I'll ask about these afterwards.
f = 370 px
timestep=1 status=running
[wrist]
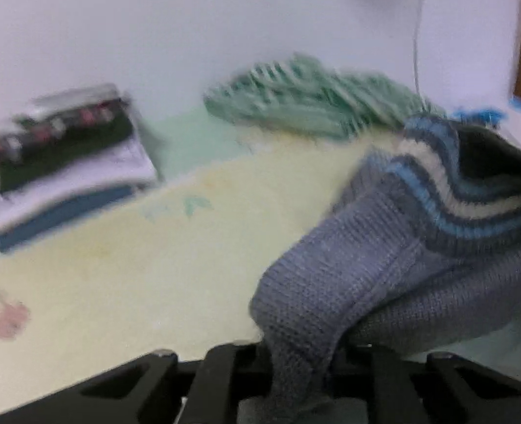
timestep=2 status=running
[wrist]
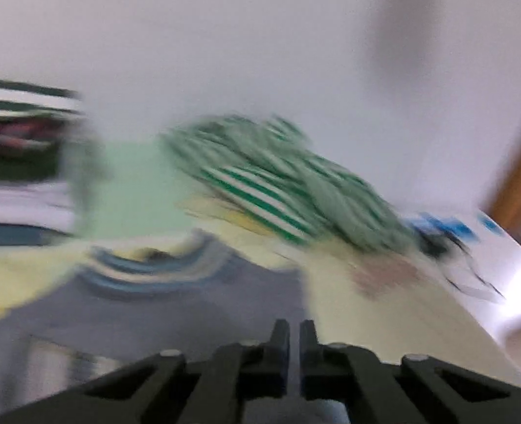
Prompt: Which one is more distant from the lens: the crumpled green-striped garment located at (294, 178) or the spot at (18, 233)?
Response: crumpled green-striped garment located at (294, 178)

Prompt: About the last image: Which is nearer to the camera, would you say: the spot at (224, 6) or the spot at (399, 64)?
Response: spot at (224, 6)

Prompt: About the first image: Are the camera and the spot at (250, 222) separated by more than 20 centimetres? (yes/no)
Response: yes

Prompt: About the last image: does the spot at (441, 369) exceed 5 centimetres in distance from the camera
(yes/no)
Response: yes

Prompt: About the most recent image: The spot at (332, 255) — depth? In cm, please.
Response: 47.0

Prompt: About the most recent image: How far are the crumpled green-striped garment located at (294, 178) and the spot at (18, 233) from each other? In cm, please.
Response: 36.2

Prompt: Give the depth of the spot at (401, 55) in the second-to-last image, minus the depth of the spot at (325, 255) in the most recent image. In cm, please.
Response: 37.8

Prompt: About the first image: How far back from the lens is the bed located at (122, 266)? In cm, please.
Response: 35.8

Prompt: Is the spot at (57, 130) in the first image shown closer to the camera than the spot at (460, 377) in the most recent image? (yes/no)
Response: no

